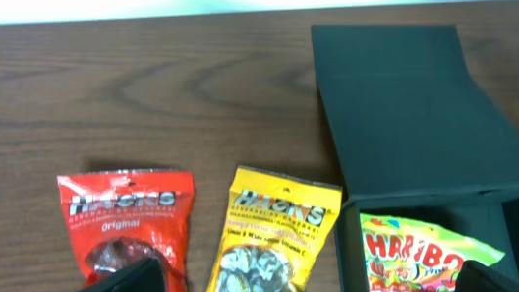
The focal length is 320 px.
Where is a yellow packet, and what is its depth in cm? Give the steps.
Position in the image: (283, 207)
Endpoints: (218, 253), (310, 272)
Size in pixels = sqrt((310 - 218)**2 + (272 - 253)**2) = 94 px
Actual size ~ 8.5 cm
Distance = focal length * actual size / size in pixels = 320 * 8.5 / 94 = 28.9 cm
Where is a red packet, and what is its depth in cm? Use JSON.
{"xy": [126, 206], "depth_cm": 28.9}
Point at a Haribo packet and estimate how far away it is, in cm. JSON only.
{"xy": [417, 253], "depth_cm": 30.3}
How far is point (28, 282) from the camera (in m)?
0.289
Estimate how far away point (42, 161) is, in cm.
32.2
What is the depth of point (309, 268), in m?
0.293
